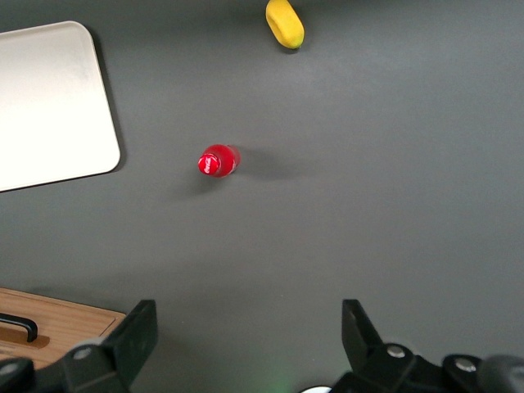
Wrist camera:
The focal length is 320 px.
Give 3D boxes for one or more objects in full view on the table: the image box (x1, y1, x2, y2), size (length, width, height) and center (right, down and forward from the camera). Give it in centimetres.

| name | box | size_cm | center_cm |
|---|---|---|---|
| red soda bottle | [198, 144, 241, 178] | [5.0, 4.8, 15.7] | [-6.4, -6.1, 52.2] |

